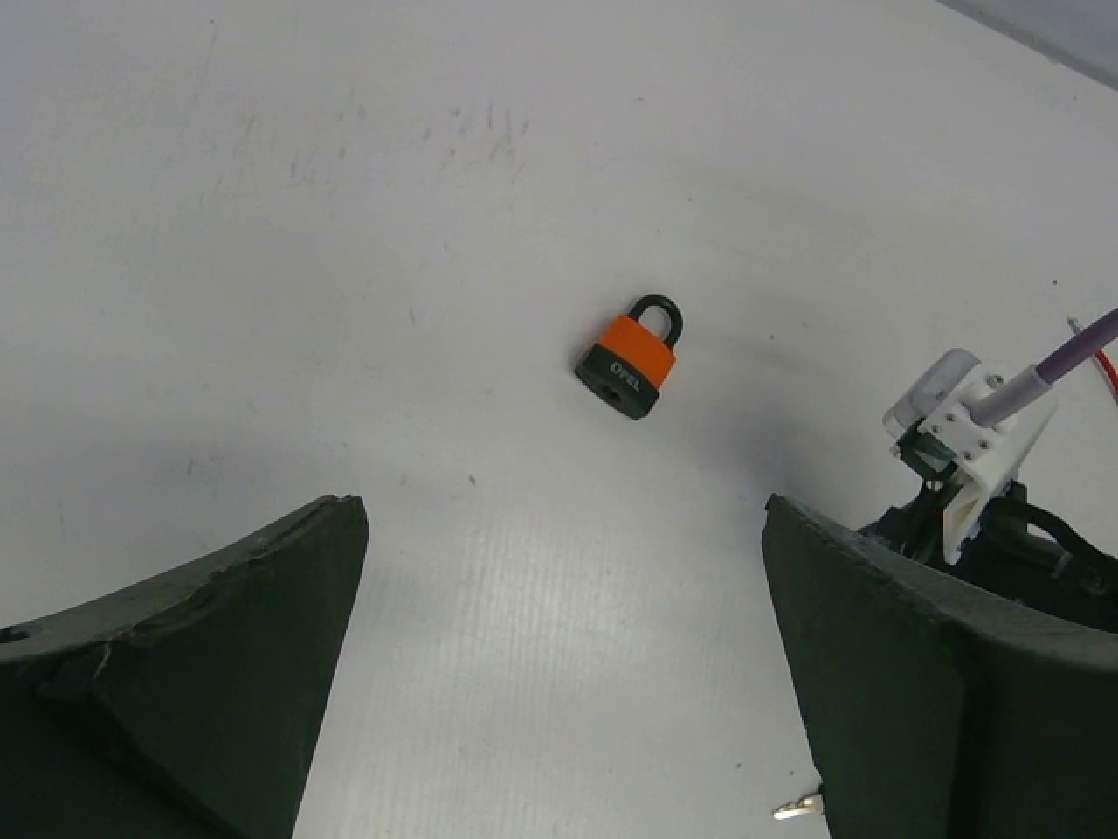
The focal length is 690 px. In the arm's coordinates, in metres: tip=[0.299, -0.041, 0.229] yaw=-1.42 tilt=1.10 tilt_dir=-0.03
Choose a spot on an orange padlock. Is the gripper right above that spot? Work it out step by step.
Orange padlock: at (631, 359)
Going straight down, the gripper lands at: (423, 535)
Offset right in the image ≈ 0.103 m
Offset up in the image ≈ 0.096 m
Image right, in the arm's axes = (cos(yaw), sin(yaw)) = (cos(-1.42), sin(-1.42)) = (0.150, -0.989)
Image up, in the arm's axes = (-sin(yaw), cos(yaw)) = (0.989, 0.150)
Move = offset right × image right + offset up × image up = 0.103 × (0.150, -0.989) + 0.096 × (0.989, 0.150) = (0.110, -0.087) m
Target = tip + move = (0.299, -0.041) + (0.110, -0.087) = (0.409, -0.128) m
Length of the move = √(0.110² + (-0.087)²) = 0.140 m
Lined up (within 0.02 m)? 0.140 ≥ 0.02, so no
